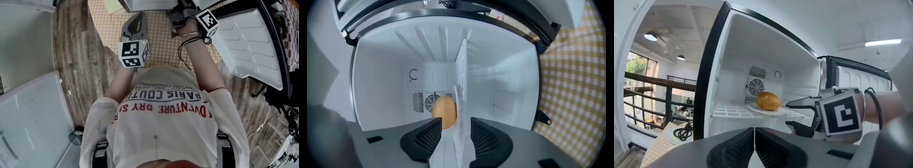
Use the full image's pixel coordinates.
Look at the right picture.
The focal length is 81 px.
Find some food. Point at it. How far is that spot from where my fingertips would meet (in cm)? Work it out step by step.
Where the fingertips would meet: pixel (759, 125), depth ~ 11.0 cm
Food: pixel (768, 101), depth ~ 27.6 cm
Forward = object depth - fingertip depth = 27.6 - 11.0 = 16.6 cm
Right of the fingertips ~ 4.4 cm
Down from the fingertips ~ -0.7 cm
Distance = sqrt(forward**2 + right**2 + down**2) = sqrt(16.6**2 + 4.4**2 + (-0.7)**2) = 17.2 cm
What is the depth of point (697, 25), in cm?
234.7
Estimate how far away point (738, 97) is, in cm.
36.7
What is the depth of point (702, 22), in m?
2.223
